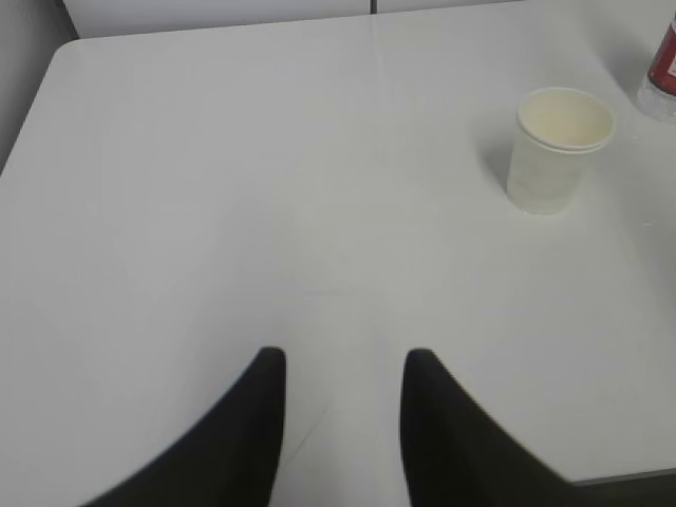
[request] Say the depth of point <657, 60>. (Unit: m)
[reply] 0.497 m.
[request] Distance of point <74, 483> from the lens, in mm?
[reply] 324 mm.
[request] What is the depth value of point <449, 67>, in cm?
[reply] 59.6 cm.
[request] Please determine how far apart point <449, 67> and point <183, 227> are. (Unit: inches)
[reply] 13.8 in.
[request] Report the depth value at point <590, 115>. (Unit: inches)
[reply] 16.3 in.
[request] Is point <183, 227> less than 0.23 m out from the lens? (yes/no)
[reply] No.
